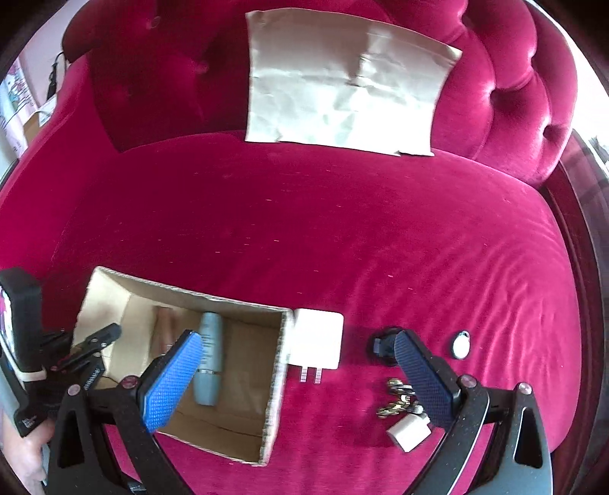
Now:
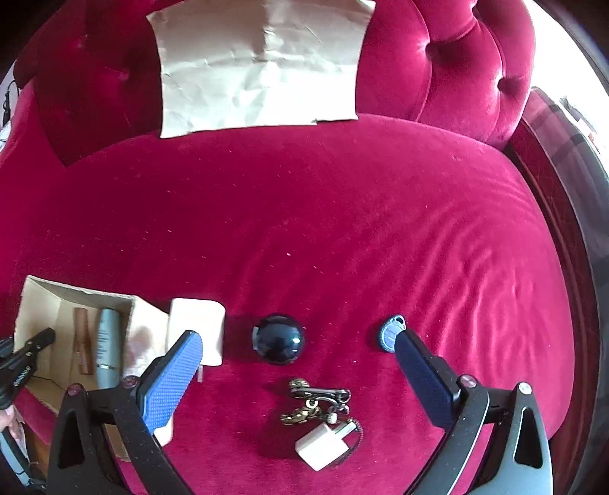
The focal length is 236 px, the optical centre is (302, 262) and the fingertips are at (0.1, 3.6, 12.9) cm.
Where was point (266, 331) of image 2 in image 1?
[386, 341]
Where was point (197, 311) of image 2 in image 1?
[322, 321]
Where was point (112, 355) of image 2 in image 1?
[217, 360]
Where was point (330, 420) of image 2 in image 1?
[417, 411]
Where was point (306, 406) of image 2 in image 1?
[400, 400]
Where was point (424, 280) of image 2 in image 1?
[482, 305]
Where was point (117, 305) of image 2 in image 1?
[223, 310]
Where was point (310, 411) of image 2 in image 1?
[402, 404]
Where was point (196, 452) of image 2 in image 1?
[295, 447]
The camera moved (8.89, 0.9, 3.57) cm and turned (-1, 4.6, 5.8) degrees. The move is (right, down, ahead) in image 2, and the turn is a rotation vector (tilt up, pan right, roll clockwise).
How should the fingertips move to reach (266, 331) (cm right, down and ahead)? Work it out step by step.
In image 1: (386, 341)
Lens distortion: too large to triangulate
Depth by eye ≈ 15.5 cm
Right of the camera ≈ -2.4 cm
Down from the camera ≈ 4.7 cm
Offset = (right, down, depth) - fingertips = (-2.4, 4.7, 15.5) - (0.1, 3.6, 12.9) = (-2.5, 1.1, 2.6) cm
If I closed now, would that point be between the fingertips? no
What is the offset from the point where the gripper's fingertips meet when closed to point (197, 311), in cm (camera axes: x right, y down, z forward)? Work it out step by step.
In image 1: (322, 321)
Lens distortion: too large to triangulate
Depth by eye ≈ 16.9 cm
Right of the camera ≈ -8.2 cm
Down from the camera ≈ 3.8 cm
Offset = (right, down, depth) - fingertips = (-8.2, 3.8, 16.9) - (0.1, 3.6, 12.9) = (-8.3, 0.2, 4.0) cm
If I closed now, would that point be between the fingertips? no
